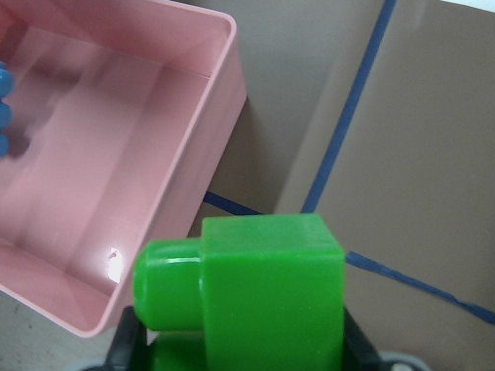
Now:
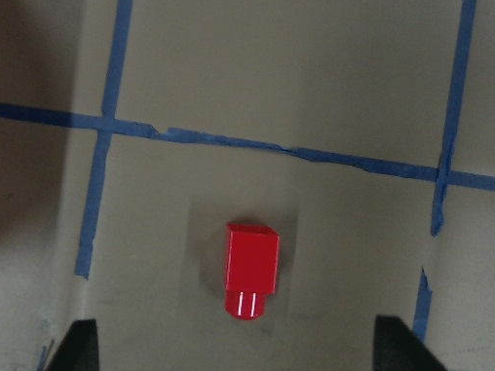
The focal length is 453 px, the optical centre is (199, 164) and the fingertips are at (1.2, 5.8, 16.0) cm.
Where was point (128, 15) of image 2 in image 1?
[335, 153]
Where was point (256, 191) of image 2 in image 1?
[423, 334]
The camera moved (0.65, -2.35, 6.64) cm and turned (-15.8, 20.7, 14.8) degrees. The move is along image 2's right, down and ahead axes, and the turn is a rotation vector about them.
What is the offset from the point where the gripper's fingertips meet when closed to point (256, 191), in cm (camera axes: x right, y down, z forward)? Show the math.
In image 1: (423, 334)
Lens distortion: small
Corrected for the turn = (423, 334) rotated by (15.8, -20.7, -14.8) degrees = (254, 158)
Disparity in y = 158 - 191 = -33 px
Pixels from centre = 158 - 164 = -6 px
Depth = (focal length * move down - pixels from centre * move ahead) / disparity = (453 * (-2.35) - (-6) * 6.64) / (-33) = (-1064.55 - (-39.84)) / (-33) = -1024.71 / (-33) = 31.1 cm
Right of the camera = (x - centre x) * depth / focal length = (256 - 199) * 31.1 / 453 = 3.9 cm
Down from the camera = (y - centre y) * depth / focal length = (191 - 164) * 31.1 / 453 = 1.9 cm
Offset = (right, down, depth) - fingertips = (3.9, 1.9, 31.1) - (1.2, 5.8, 16.0) = (2.7, -3.9, 15.1) cm
If I closed now, would that point be between the fingertips? no
